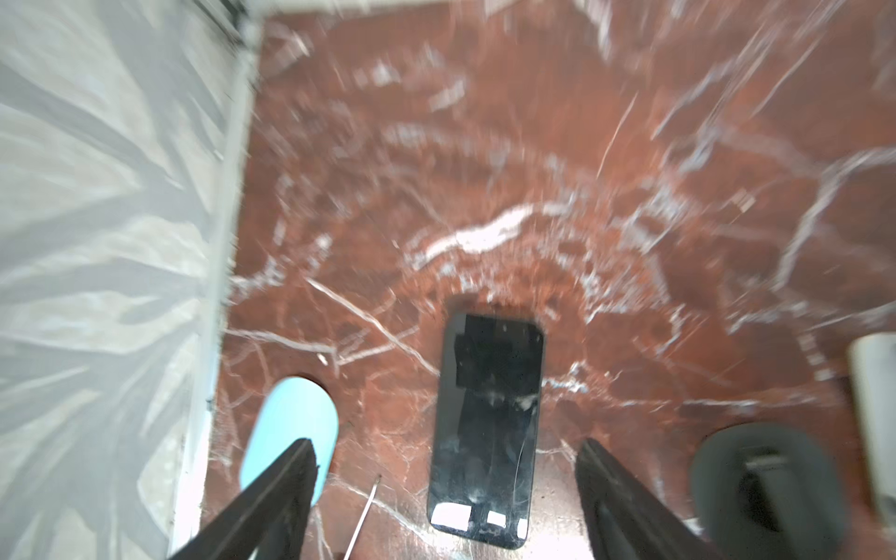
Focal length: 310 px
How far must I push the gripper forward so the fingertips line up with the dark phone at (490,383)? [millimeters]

Around 106 mm to go.

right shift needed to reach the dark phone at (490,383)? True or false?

True

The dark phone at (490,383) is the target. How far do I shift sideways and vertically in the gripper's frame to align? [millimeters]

You'd move 32 mm right and 76 mm down.

